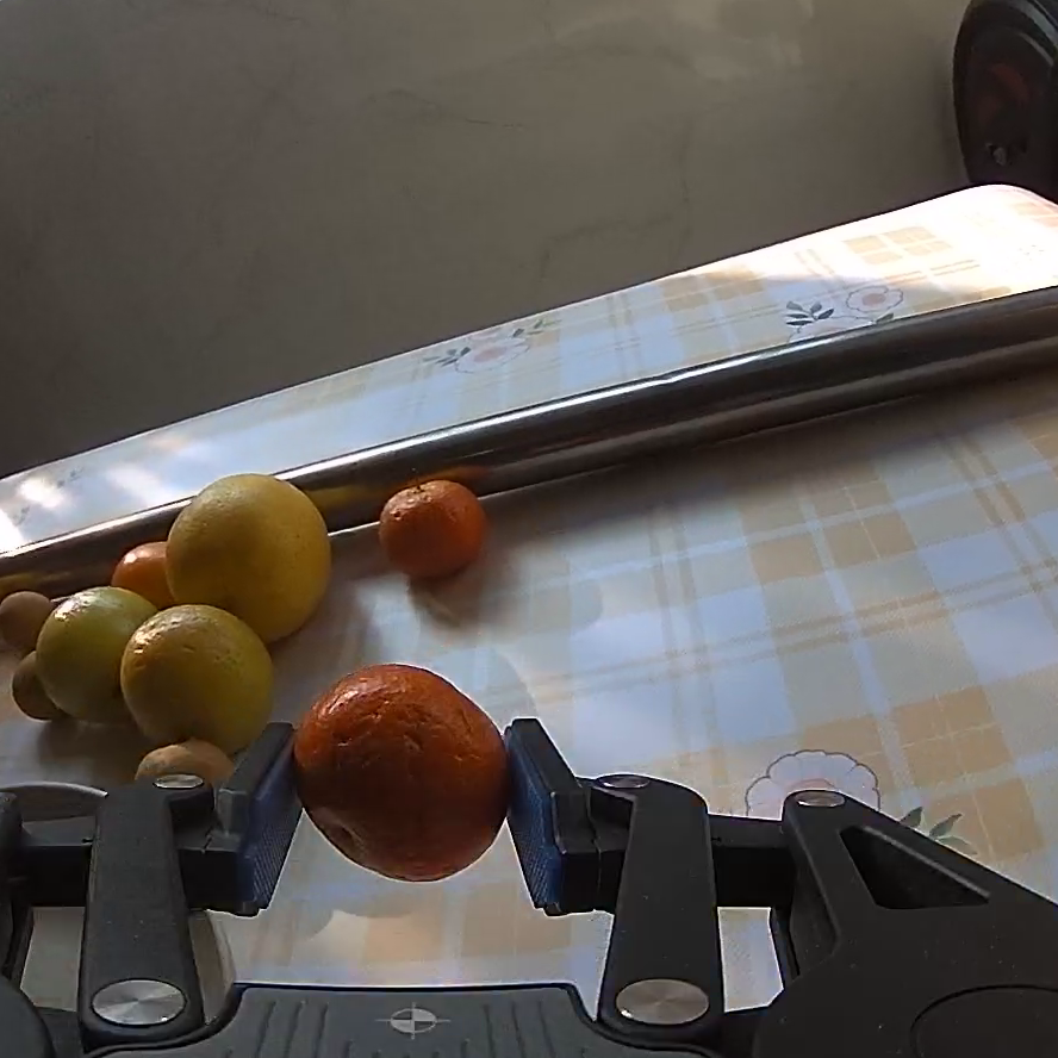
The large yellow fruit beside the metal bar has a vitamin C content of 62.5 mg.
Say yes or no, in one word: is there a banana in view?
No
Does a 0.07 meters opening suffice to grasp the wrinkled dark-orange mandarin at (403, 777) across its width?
Yes.
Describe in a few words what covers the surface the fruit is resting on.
A plaid, floral-patterned tablecloth
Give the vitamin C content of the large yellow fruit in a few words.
62.5 mg
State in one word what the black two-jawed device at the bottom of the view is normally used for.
Gripping
